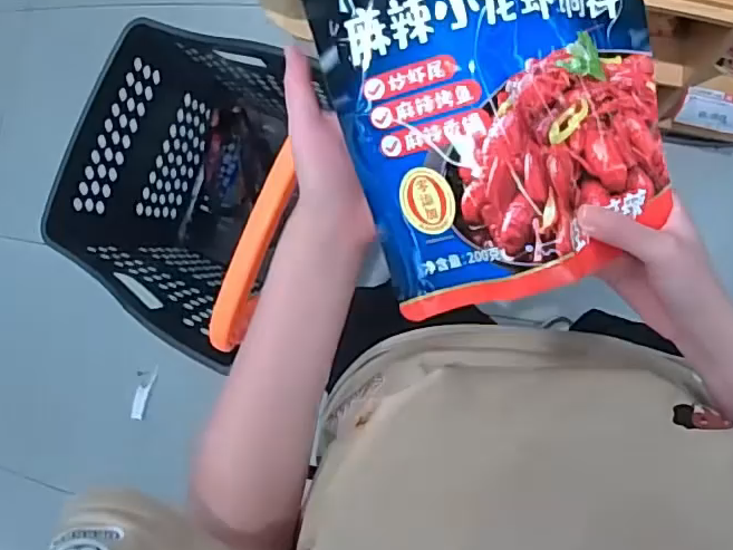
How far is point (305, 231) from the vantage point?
38.5 centimetres

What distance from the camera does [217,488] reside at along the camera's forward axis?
0.375 m

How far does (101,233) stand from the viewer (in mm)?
1163

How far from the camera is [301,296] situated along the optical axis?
0.385 m

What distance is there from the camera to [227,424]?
38.2 cm

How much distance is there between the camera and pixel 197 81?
1231mm

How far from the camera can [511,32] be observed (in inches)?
12.47
